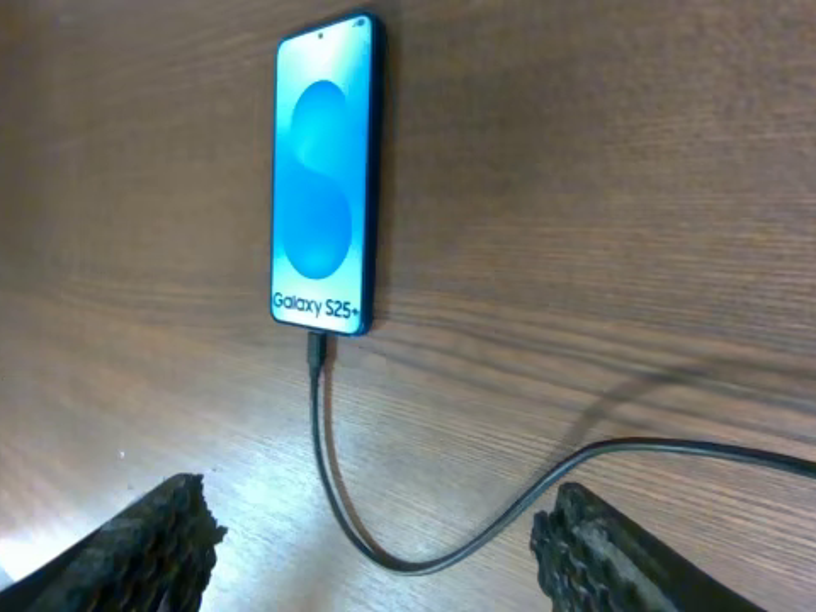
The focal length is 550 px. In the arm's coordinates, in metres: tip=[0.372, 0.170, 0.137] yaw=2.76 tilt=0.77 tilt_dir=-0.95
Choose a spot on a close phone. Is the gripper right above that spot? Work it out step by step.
Close phone: at (327, 124)
Where the gripper would land: (626, 385)
Error right in the image ~ -0.146 m
Error up in the image ~ 0.118 m
Image right, in the arm's axes = (cos(yaw), sin(yaw)) = (cos(2.76), sin(2.76)) = (-0.928, 0.372)
Image up, in the arm's axes = (-sin(yaw), cos(yaw)) = (-0.372, -0.928)
Move = error right * image right + error up * image up = -0.146 * (-0.928, 0.372) + 0.118 * (-0.372, -0.928) = (0.092, -0.164) m
New position = tip + move = (0.372, 0.170) + (0.092, -0.164) = (0.464, 0.006) m
Distance to move = sqrt(0.092**2 + (-0.164)**2) = 0.188 m
Lined up (within 0.02 m)? 0.188 >= 0.02, so no
